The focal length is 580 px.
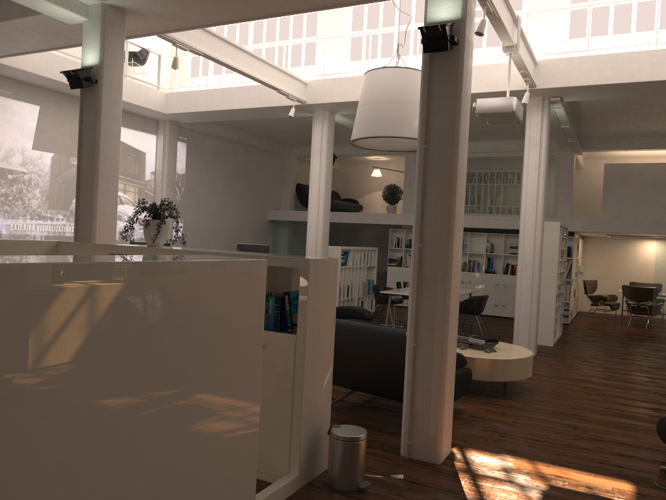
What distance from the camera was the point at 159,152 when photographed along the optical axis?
15364 mm

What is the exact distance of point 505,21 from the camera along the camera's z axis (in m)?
7.89

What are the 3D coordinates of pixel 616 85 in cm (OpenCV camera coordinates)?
(492, -286, 1003)

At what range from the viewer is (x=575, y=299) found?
1836cm

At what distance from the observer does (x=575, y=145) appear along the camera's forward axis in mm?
15482

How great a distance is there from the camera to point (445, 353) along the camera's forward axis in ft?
17.9

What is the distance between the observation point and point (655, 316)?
15.3 m

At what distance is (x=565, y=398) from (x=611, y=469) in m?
2.65

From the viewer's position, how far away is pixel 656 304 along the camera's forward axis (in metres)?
15.3

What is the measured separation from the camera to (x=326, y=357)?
5.10m

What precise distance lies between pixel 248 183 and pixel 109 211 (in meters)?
11.6

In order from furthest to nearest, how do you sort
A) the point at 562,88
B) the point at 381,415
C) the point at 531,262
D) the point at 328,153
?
the point at 328,153
the point at 531,262
the point at 562,88
the point at 381,415

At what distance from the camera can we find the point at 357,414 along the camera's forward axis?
692cm

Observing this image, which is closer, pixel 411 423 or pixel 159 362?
pixel 159 362

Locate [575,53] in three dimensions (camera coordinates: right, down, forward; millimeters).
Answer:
(4319, -3498, 10255)

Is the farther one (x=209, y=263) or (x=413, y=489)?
(x=413, y=489)

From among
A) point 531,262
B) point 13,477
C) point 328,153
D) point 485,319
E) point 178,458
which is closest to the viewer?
point 13,477

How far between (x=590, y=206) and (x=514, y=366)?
46.4 feet

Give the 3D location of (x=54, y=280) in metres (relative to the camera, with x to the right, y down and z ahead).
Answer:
(-1.26, 0.14, 2.62)

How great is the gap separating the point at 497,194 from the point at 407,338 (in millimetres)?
13235

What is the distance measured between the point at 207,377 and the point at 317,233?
9708mm

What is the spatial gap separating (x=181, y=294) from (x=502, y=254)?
49.2 feet

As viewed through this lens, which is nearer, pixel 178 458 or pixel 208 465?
pixel 178 458
